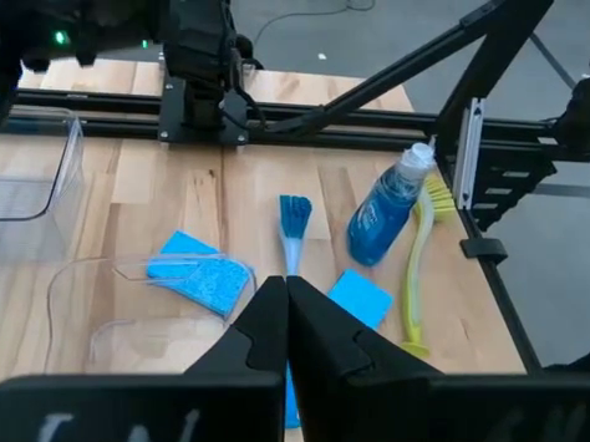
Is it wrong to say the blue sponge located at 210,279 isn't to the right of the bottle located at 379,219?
no
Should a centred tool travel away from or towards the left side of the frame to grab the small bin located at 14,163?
towards
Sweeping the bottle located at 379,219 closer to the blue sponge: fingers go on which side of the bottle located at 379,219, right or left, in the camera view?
right
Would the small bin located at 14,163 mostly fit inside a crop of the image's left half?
yes
